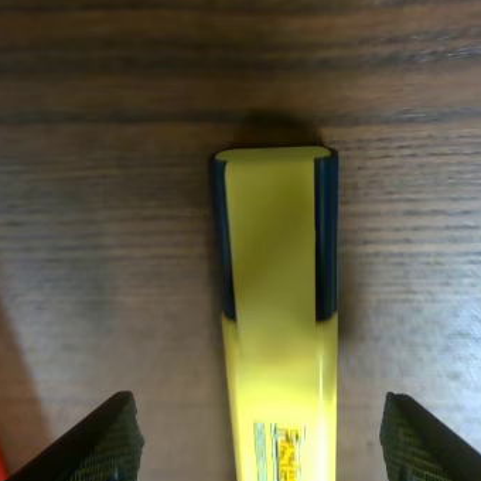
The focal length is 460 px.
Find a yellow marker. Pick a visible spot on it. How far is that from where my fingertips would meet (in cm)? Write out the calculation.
Where the fingertips would meet: at (262, 414), depth ≈ 9.5 cm
Yellow marker: at (275, 183), depth ≈ 8.1 cm
Forward = object depth - fingertip depth = 8.1 - 9.5 = -1.4 cm
Right of the fingertips ≈ 0.2 cm
Down from the fingertips ≈ -4.6 cm
Straight-line distance = √(forward² + right² + down²) = √((-1.4)² + 0.2² + (-4.6)²) = 4.8 cm
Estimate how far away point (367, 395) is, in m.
0.115
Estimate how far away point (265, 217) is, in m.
0.084
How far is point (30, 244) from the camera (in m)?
0.107
